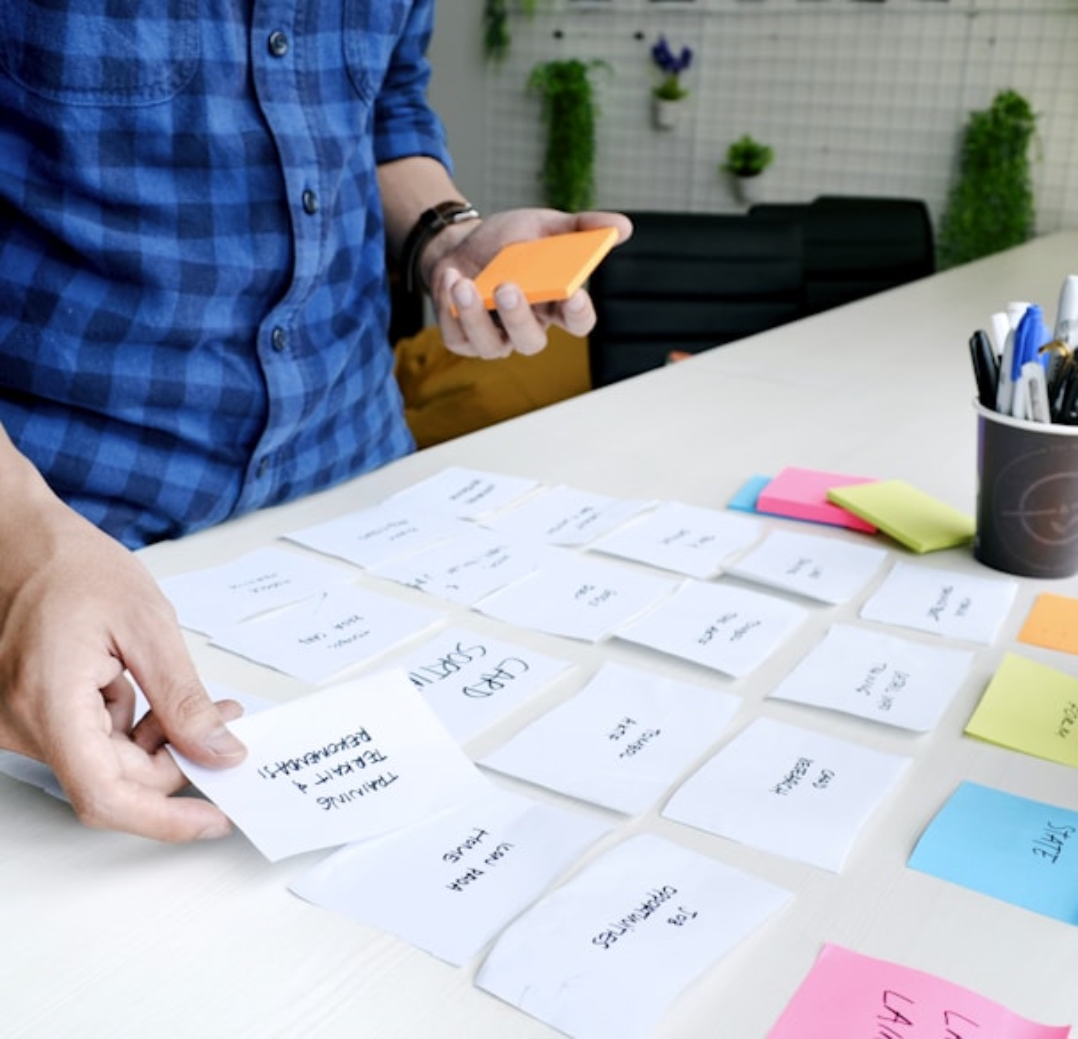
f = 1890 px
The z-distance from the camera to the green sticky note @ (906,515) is 1101 millimetres.
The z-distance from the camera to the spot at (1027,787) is 839 millimetres.
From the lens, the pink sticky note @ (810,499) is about 1136 millimetres away.
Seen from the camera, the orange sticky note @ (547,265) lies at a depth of 1094 millimetres.
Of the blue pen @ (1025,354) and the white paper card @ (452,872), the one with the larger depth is the blue pen.
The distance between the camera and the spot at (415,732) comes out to 846 millimetres.
